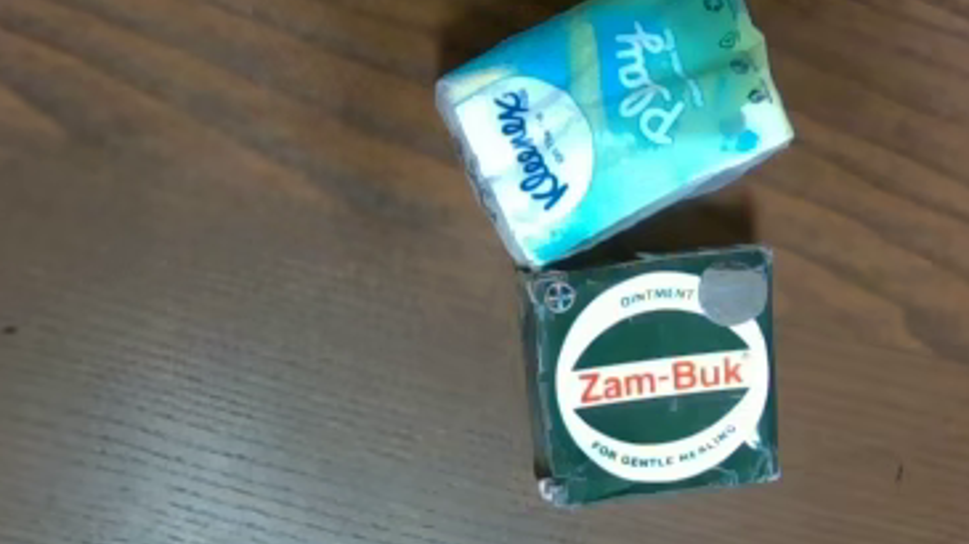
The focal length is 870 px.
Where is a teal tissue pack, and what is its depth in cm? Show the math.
Location: (614, 110)
Endpoints: (474, 177), (762, 42)
Size in pixels = sqrt((762 - 474)**2 + (177 - 42)**2) = 318 px
Physical size ~ 7.6 cm
Distance = focal length * physical size / size in pixels = 870 * 7.6 / 318 = 20.8 cm
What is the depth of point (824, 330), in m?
0.248
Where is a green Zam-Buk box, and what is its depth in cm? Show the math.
Location: (649, 346)
Endpoints: (531, 391), (773, 362)
Size in pixels = sqrt((773 - 531)**2 + (391 - 362)**2) = 244 px
Physical size ~ 6.3 cm
Distance = focal length * physical size / size in pixels = 870 * 6.3 / 244 = 22.5 cm
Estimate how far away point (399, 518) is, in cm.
25.4
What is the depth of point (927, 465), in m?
0.257
